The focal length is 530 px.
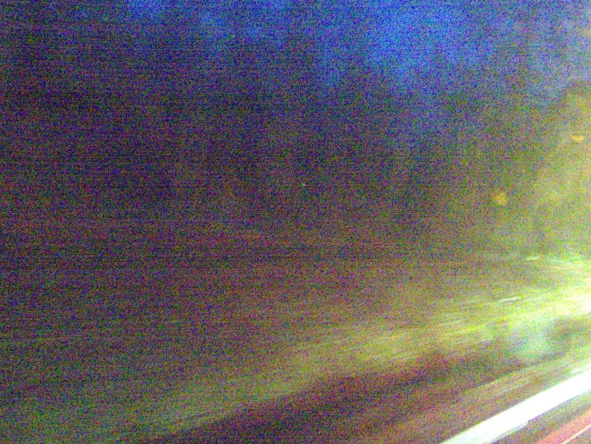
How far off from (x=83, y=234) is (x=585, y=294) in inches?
310

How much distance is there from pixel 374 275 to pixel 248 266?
188 cm

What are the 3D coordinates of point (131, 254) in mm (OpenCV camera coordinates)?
(-1729, 333, 5520)

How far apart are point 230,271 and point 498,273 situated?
513 centimetres

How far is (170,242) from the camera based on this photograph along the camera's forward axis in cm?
659

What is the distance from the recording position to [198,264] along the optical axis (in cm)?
563

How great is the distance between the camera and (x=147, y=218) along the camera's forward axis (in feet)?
31.5

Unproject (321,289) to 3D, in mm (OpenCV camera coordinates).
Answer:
(289, 724, 5970)

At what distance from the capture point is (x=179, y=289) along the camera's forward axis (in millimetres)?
4924

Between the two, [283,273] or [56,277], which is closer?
[56,277]

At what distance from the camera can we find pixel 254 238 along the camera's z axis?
26.4 feet

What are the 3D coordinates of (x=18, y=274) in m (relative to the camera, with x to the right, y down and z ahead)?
(-2.30, 0.42, 4.31)

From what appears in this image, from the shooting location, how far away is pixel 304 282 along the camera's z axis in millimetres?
5932

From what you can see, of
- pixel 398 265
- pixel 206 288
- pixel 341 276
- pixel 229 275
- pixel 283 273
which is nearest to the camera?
pixel 206 288

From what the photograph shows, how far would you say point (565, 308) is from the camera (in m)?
8.19

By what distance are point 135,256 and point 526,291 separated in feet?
19.1

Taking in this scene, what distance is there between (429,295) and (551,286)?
3.11 meters

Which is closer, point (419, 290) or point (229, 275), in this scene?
point (229, 275)

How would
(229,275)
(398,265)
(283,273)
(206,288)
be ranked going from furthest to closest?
(398,265) > (283,273) > (229,275) > (206,288)

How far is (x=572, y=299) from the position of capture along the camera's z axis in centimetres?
858

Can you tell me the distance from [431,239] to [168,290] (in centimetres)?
888

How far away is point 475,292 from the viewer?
753 cm

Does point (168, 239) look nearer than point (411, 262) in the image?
Yes
